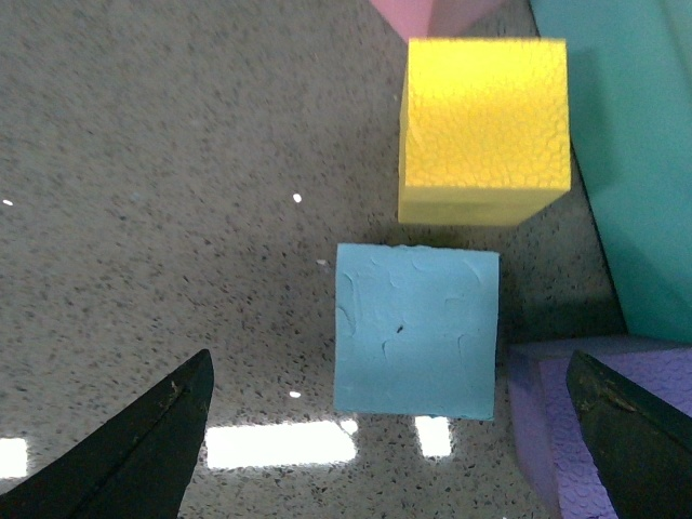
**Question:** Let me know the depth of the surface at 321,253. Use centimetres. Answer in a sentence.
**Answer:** The surface at 321,253 sits 21.5 cm from the camera.

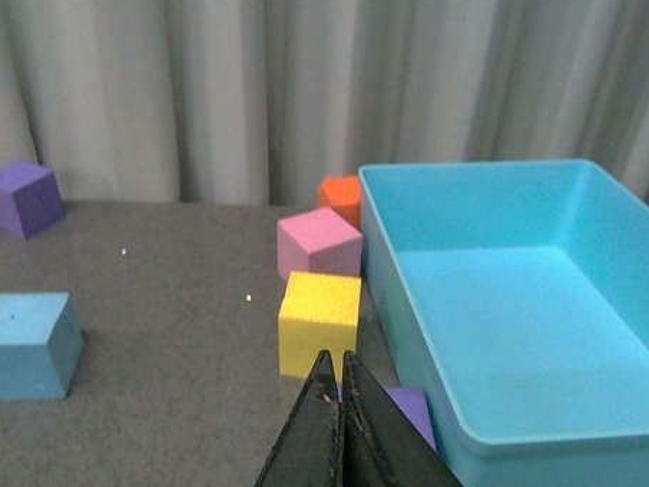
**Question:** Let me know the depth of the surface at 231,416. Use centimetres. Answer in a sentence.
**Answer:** The surface at 231,416 sits 42.8 cm from the camera.

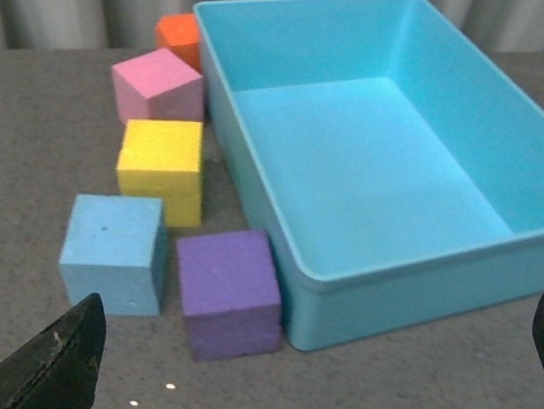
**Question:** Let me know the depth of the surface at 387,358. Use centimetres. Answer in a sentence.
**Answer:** The surface at 387,358 sits 36.2 cm from the camera.

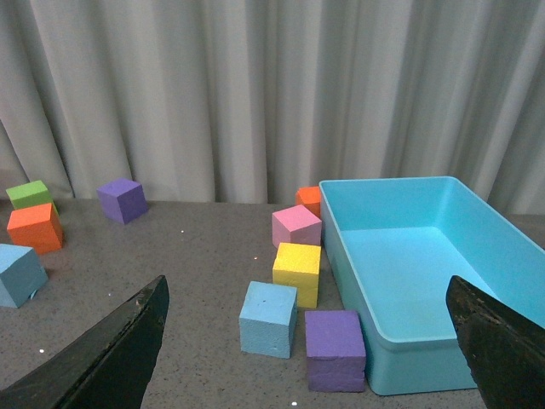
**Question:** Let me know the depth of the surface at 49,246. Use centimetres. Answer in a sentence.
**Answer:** The surface at 49,246 sits 57.6 cm from the camera.

